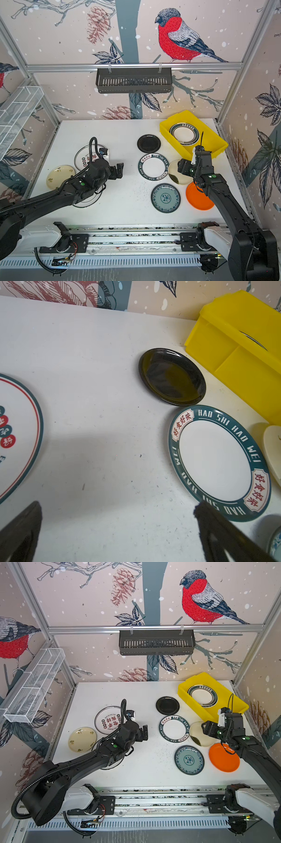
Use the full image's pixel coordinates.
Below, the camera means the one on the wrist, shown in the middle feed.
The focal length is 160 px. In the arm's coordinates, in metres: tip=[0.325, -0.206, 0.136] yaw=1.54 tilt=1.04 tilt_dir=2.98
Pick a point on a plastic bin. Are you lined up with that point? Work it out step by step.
Plastic bin: at (259, 361)
Where the gripper would land, going straight down: (94, 518)
Gap right in the image ≈ 0.286 m
Gap up in the image ≈ 0.237 m
Image right, in the arm's axes = (cos(yaw), sin(yaw)) = (cos(1.54), sin(1.54)) = (0.031, 1.000)
Image up, in the arm's axes = (-sin(yaw), cos(yaw)) = (-1.000, 0.031)
Move = gap right × image right + gap up × image up = 0.286 × (0.031, 1.000) + 0.237 × (-1.000, 0.031) = (-0.228, 0.293) m
Target = tip + move = (0.325, -0.206) + (-0.228, 0.293) = (0.097, 0.087) m
Distance to move = √((-0.228)² + 0.293²) = 0.371 m
Lined up (within 0.02 m)? 0.371 ≥ 0.02, so no
